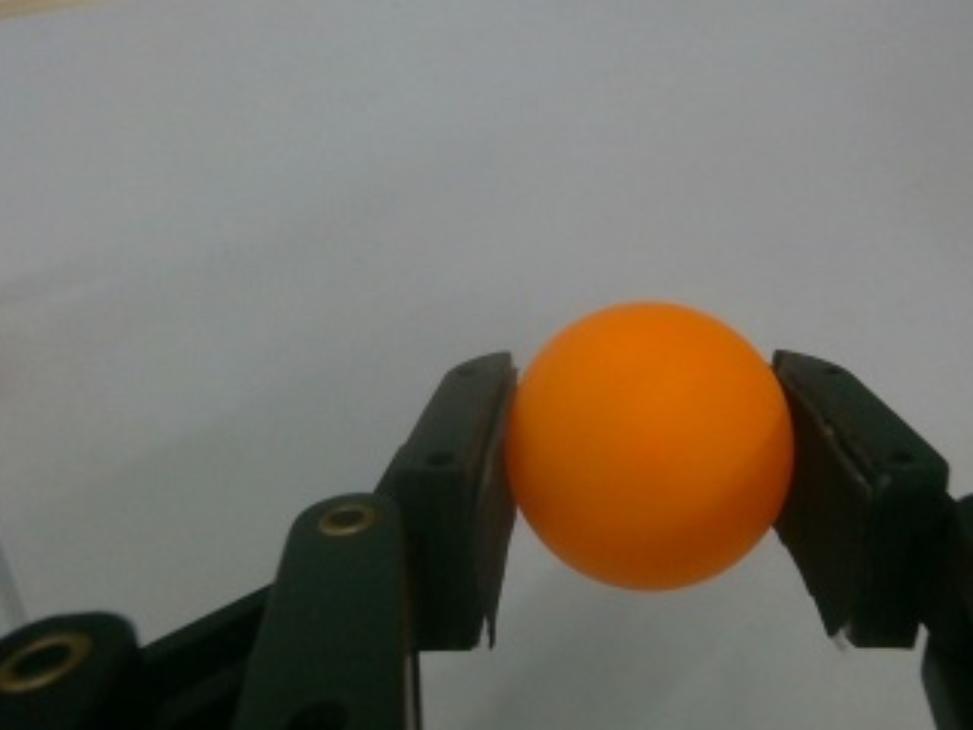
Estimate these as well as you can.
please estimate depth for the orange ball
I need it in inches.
3 in
